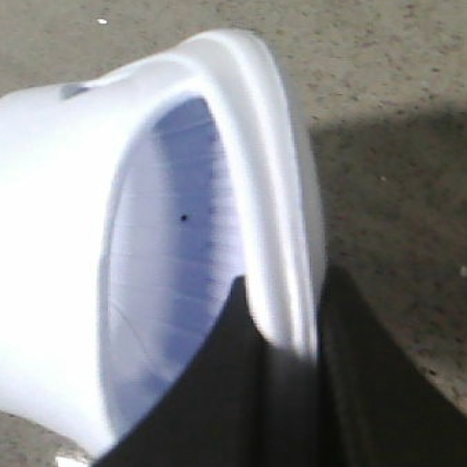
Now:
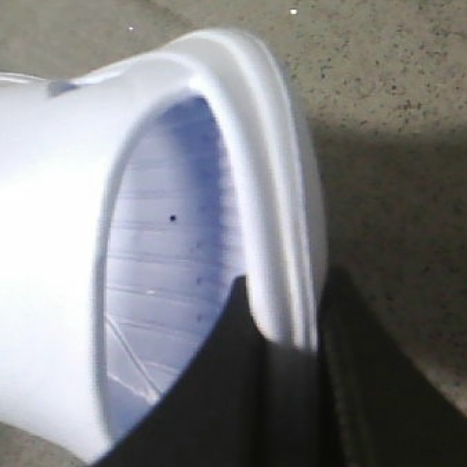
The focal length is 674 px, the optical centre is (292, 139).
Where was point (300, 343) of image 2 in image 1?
moved
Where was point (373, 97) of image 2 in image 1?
hidden
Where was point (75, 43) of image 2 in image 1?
out of view
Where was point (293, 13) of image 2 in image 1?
[101, 22]
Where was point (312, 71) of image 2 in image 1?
hidden
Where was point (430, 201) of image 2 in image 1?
hidden
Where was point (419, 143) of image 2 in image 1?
hidden
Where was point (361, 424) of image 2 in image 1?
on the gripper
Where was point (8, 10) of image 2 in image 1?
out of view
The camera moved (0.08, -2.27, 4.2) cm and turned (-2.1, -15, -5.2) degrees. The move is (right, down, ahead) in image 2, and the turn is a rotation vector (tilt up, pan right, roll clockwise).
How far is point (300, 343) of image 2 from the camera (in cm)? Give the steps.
In image 1: it moved, so can't triangulate
Estimated depth ≈ 9.2 cm
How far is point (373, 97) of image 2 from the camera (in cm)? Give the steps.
In image 1: hidden, so can't triangulate
Estimated depth ≈ 36.8 cm
